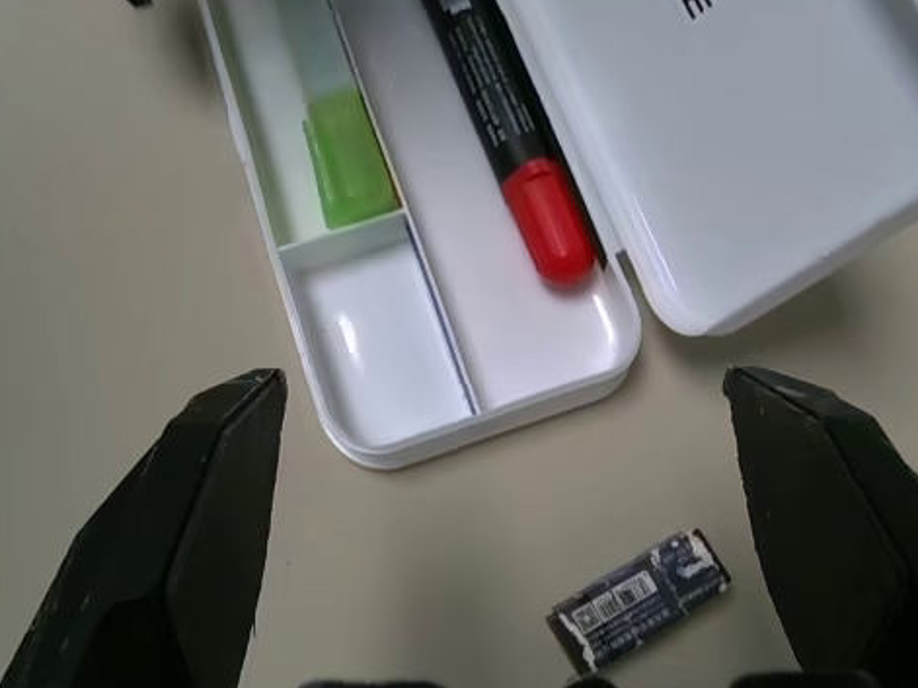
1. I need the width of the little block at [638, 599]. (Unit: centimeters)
Something like 1.7 cm.
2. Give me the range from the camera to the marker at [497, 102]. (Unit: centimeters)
That's 21.6 cm.
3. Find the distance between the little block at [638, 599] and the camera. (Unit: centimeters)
Close to 17.9 cm.
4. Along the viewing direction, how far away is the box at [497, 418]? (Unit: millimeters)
About 195 mm.
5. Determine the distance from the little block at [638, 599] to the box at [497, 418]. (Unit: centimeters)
I get 5.4 cm.
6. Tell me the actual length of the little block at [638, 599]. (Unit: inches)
About 1.7 in, I think.
